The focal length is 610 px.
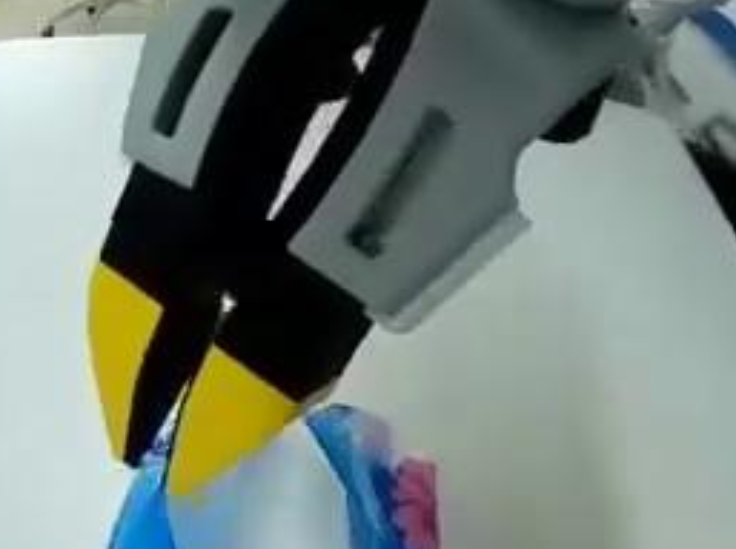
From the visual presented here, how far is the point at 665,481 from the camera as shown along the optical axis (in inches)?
9.10

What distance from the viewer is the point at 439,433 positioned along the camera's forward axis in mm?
238

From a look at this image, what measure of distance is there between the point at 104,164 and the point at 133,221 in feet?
0.892

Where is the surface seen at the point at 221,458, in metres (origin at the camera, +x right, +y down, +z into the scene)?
(-0.030, 0.037, 0.116)

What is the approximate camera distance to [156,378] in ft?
0.392

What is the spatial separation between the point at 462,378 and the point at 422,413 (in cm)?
2.7

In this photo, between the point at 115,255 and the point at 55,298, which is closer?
the point at 115,255

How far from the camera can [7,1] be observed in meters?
2.729

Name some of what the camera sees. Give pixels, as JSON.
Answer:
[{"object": "soft blue tissue pack", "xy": [276, 547]}]

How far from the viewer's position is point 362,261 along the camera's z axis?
9.9cm

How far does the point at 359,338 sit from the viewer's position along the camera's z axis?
0.108 m

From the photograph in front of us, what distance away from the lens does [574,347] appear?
28.3cm

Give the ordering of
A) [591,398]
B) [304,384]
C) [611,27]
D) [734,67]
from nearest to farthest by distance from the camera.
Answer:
1. [611,27]
2. [304,384]
3. [591,398]
4. [734,67]

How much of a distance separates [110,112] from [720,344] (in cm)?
42.4

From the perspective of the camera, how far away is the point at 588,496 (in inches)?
8.77

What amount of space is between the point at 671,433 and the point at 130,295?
24.4 cm

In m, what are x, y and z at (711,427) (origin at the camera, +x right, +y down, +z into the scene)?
(0.170, 0.071, 0.256)

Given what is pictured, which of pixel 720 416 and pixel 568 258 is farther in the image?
pixel 568 258
